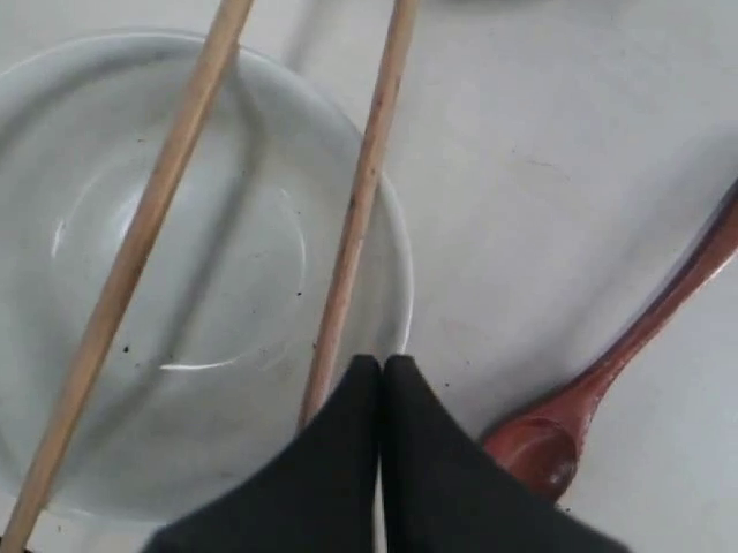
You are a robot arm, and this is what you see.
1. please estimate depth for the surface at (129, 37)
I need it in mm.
137
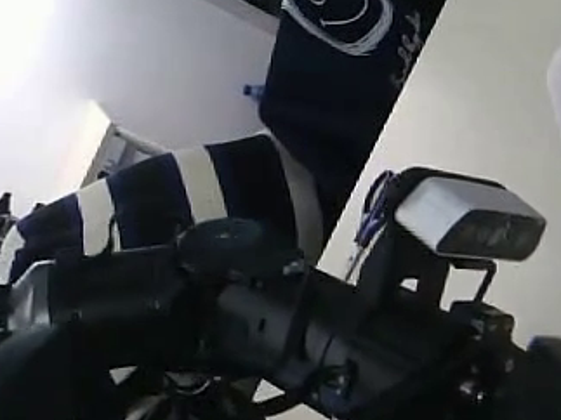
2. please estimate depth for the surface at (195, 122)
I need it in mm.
3204
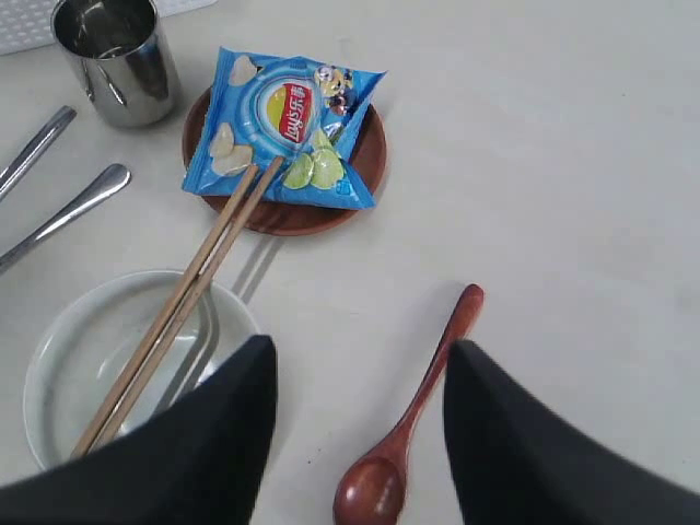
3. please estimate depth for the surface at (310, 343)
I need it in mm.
362
